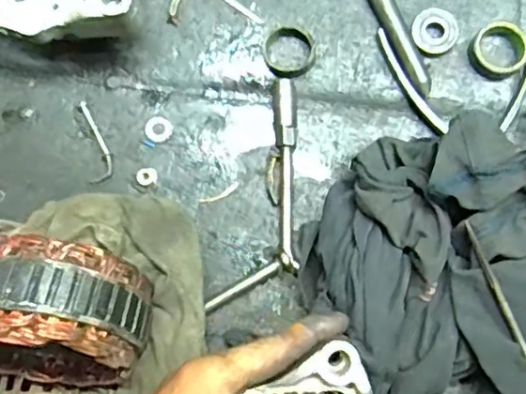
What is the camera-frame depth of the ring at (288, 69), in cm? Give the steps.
Opposite edges: (262, 52), (316, 52)
Real span parallel to the image plane ~ 4.1 cm
Apparent span = 316 - 262 = 54 px
Focal length ~ 600 px
Depth = focal length * real span / apparent span = 600 * 4.1 / 54 = 45.6 cm
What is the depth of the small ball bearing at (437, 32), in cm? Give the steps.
Opposite edges: (434, 7), (434, 56)
Real span parallel to the image plane ~ 3.8 cm
Apparent span = 56 - 7 = 49 px
Depth = focal length * real span / apparent span = 600 * 3.8 / 49 = 46.5 cm
